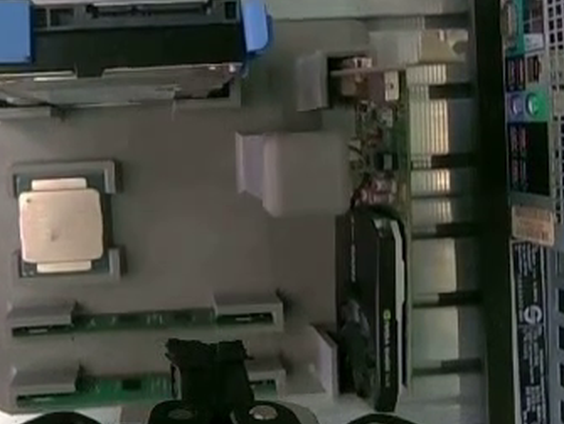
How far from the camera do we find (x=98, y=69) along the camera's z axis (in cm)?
20.4

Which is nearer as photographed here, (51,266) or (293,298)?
(51,266)

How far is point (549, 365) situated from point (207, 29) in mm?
291

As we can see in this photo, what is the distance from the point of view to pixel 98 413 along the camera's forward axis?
1.208 ft

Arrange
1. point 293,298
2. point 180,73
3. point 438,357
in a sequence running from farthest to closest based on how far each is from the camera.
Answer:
point 438,357 > point 293,298 > point 180,73

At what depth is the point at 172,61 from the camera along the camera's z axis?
0.681ft

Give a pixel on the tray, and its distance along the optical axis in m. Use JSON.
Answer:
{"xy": [182, 254], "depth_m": 0.364}

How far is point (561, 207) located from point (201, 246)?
0.593ft

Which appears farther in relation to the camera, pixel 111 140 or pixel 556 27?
pixel 111 140

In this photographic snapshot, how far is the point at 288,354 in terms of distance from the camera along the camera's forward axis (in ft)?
1.250

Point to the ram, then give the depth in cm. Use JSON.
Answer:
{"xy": [150, 322], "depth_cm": 35.7}

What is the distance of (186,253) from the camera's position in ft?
1.194

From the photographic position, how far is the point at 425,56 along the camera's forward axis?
0.255 meters

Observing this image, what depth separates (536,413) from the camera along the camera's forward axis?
401mm

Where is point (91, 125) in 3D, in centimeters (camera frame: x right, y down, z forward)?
(-10.3, -4.7, 34.7)

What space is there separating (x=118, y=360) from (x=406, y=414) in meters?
0.170

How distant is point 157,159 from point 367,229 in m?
0.120

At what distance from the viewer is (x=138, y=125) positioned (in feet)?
1.155

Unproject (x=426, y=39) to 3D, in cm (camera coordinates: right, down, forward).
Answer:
(5.3, -6.5, 25.3)
